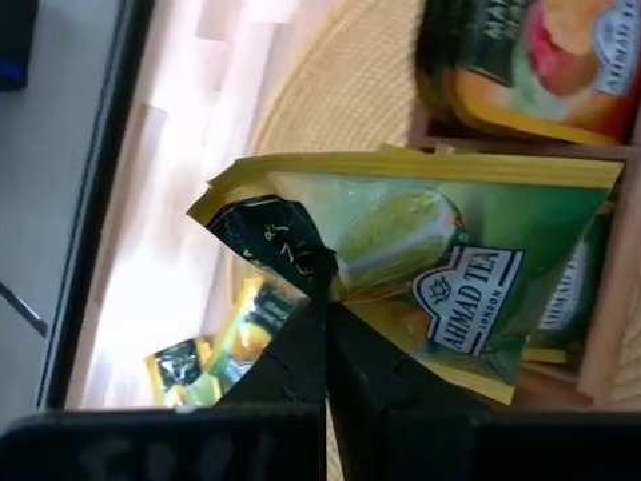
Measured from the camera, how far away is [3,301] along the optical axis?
2203 millimetres

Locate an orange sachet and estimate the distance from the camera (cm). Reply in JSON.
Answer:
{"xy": [538, 67], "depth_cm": 13.1}

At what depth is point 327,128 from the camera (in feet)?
0.80

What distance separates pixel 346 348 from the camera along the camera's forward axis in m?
0.08

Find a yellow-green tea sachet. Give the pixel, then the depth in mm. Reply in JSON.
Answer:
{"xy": [445, 254], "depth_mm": 95}

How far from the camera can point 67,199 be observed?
1.90 m

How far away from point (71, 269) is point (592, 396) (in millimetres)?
363

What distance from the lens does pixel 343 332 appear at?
3.41 inches

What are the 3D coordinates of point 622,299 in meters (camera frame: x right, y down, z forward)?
(0.095, 0.019, 0.142)

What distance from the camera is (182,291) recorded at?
0.30 metres

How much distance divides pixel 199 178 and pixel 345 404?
0.24 m

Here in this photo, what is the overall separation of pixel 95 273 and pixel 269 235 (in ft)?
1.03

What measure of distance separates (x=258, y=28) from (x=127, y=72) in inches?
4.88

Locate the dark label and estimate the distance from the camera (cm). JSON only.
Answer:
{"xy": [305, 273], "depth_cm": 10.5}

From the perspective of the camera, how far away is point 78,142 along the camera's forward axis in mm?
1885

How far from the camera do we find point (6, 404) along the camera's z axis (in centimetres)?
216.7

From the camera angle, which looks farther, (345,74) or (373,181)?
(345,74)

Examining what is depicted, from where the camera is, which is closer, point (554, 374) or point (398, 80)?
point (554, 374)

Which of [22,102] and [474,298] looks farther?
[22,102]

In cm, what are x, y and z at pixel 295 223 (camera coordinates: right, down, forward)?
(-0.6, -0.4, 10.0)
